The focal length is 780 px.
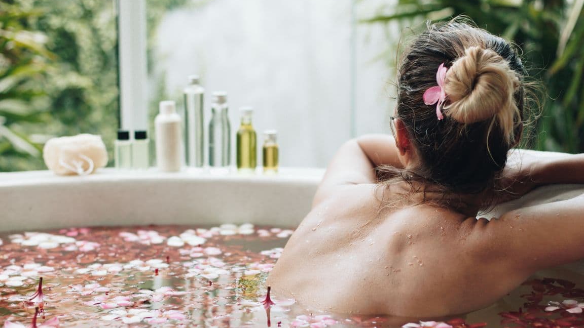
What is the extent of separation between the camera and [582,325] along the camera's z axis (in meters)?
1.40

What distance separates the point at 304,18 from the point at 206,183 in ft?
9.32

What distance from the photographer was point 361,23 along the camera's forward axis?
13.1 ft

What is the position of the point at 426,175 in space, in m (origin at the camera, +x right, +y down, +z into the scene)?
(0.25, 0.02, 1.45)

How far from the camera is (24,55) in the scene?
436cm

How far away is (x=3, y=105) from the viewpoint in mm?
4063

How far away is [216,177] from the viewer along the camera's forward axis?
2.34 metres

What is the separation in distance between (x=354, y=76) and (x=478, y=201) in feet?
10.3

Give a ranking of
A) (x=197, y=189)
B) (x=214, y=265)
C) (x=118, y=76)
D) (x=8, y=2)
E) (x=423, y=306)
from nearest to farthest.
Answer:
(x=423, y=306)
(x=214, y=265)
(x=197, y=189)
(x=118, y=76)
(x=8, y=2)

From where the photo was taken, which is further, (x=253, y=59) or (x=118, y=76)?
(x=253, y=59)

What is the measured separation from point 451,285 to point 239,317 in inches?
16.2

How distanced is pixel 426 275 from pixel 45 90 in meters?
3.87

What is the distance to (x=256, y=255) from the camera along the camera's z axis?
6.45 ft

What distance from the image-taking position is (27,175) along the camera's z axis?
2.38 metres

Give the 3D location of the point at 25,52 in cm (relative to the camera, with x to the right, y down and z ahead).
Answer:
(-147, -61, 438)

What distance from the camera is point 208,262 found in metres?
1.92

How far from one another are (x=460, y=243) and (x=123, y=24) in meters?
1.88

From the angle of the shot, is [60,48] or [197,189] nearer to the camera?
[197,189]

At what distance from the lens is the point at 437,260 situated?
1.38 m

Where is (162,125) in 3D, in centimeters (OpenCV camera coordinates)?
(-39, -12, 239)

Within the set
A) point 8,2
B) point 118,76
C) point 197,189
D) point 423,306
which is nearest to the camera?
point 423,306

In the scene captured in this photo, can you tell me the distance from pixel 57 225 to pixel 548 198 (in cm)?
142

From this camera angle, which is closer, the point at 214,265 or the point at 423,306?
the point at 423,306
